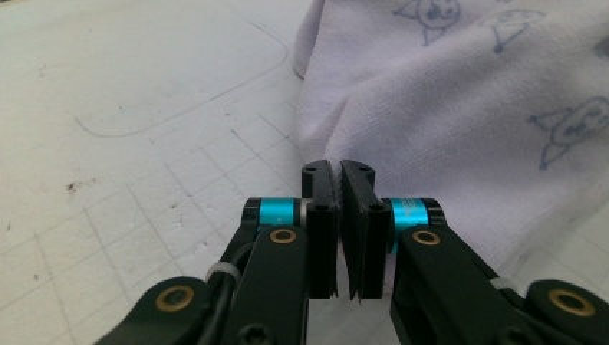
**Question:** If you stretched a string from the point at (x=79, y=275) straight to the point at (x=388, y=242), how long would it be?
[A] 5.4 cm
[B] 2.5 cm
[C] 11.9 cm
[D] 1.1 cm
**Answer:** [C] 11.9 cm

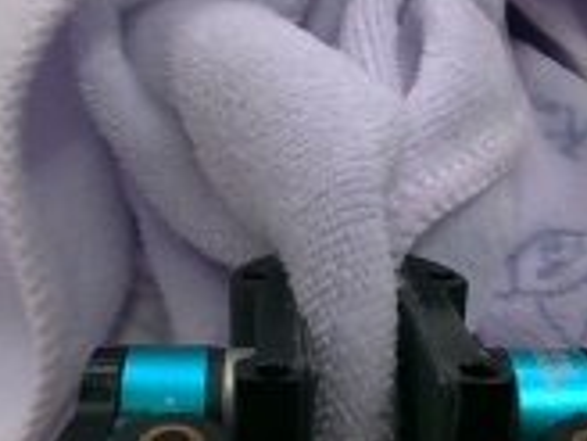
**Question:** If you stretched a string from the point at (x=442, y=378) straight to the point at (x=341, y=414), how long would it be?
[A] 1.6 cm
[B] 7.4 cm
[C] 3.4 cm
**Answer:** [A] 1.6 cm

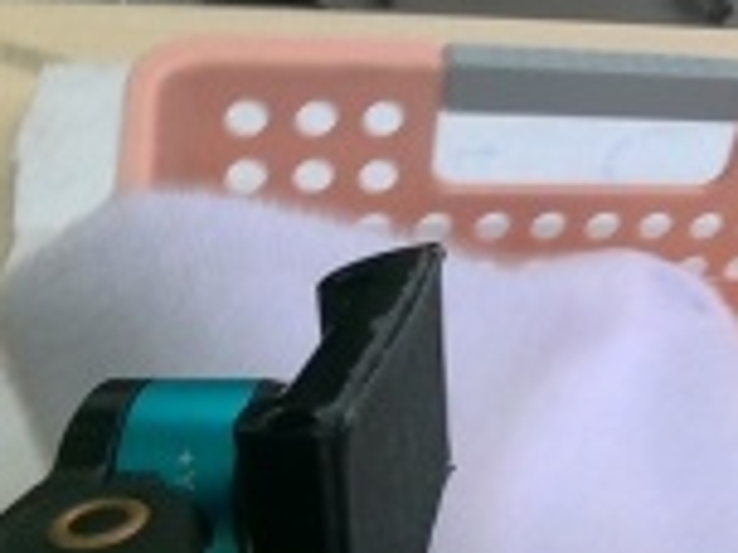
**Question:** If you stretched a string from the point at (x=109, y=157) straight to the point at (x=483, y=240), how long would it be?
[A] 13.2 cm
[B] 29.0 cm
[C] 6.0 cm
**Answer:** [A] 13.2 cm

